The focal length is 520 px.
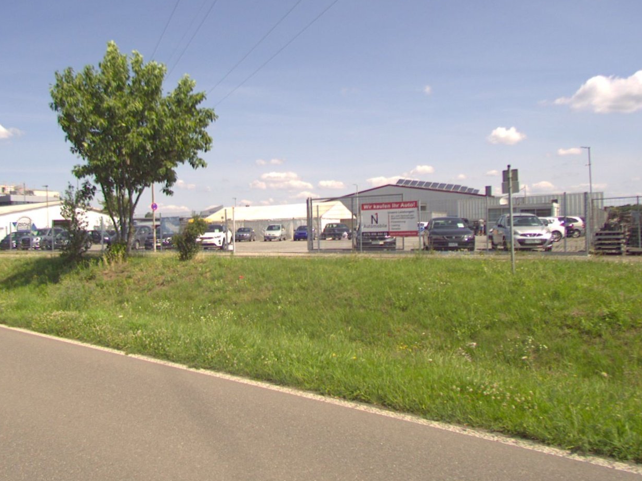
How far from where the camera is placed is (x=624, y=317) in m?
7.17

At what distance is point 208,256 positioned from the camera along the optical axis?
14.5 metres

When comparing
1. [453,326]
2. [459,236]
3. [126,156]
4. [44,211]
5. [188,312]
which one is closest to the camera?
[453,326]

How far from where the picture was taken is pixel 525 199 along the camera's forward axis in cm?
6247

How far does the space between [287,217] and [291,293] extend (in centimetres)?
4413

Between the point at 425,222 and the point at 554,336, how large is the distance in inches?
567

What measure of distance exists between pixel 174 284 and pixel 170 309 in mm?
1635

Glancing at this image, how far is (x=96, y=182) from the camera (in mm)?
14038

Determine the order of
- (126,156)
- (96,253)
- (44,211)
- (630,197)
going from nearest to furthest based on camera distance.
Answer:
(126,156), (96,253), (630,197), (44,211)

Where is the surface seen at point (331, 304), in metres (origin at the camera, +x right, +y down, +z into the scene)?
(0.16, 1.09, 9.28)

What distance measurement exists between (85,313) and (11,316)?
59.5 inches

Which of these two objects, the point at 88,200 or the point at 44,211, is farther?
the point at 44,211

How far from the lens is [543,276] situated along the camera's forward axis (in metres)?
9.18

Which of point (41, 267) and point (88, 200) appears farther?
point (41, 267)

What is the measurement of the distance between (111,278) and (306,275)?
6.49 metres

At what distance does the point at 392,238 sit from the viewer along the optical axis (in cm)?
2229

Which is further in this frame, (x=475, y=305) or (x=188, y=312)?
(x=188, y=312)

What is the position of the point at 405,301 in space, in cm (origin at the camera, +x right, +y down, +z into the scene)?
(135, 96, 876)

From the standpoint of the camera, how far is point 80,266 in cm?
1537

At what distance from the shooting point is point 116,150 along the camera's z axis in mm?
15443

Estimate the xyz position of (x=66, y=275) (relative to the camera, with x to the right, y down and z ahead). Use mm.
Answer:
(-7868, 1042, 15163)

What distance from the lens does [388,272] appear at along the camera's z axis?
10.2 metres

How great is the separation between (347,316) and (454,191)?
69550 millimetres
